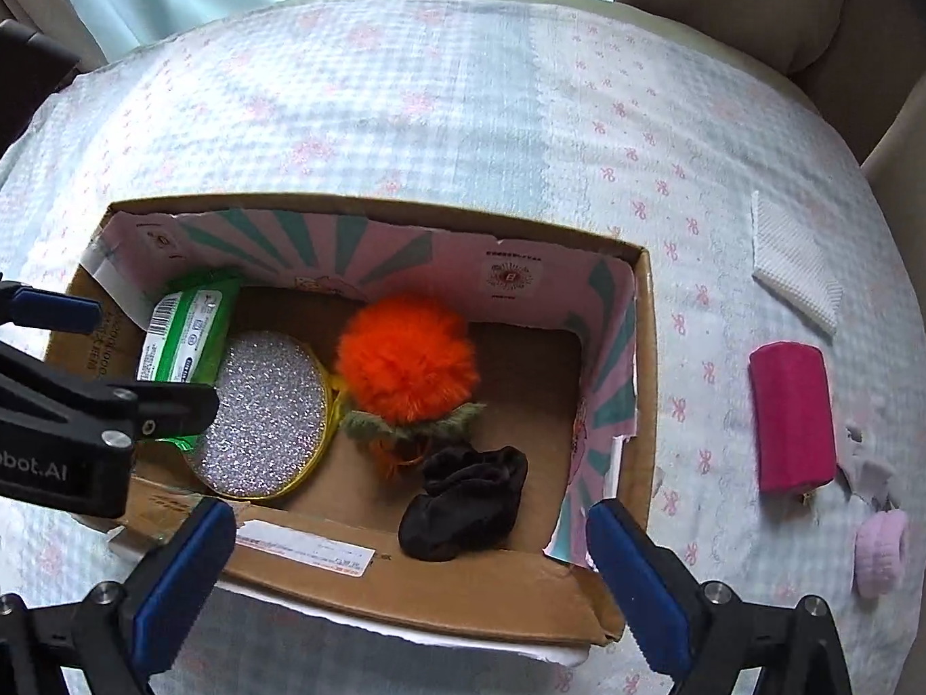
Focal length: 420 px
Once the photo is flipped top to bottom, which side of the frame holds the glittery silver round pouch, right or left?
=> Left.
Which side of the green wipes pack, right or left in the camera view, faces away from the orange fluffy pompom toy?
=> Left.
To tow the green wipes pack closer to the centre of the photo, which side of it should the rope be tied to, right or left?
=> Right.
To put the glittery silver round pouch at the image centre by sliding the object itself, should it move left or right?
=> Right.
